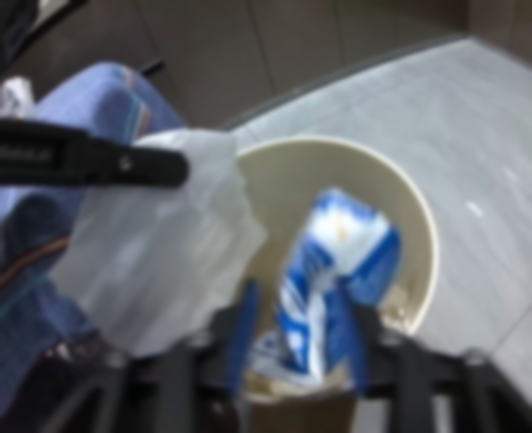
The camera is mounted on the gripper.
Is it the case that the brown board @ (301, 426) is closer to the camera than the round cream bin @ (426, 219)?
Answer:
no
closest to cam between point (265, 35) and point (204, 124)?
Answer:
point (265, 35)
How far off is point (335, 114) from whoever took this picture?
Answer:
approx. 97.1 centimeters
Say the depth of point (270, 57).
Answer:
approx. 91.8 centimeters
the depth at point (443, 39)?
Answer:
approx. 111.8 centimeters
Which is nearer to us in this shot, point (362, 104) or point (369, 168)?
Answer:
point (369, 168)
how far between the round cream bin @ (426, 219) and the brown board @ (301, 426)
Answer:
approx. 31.4 centimeters
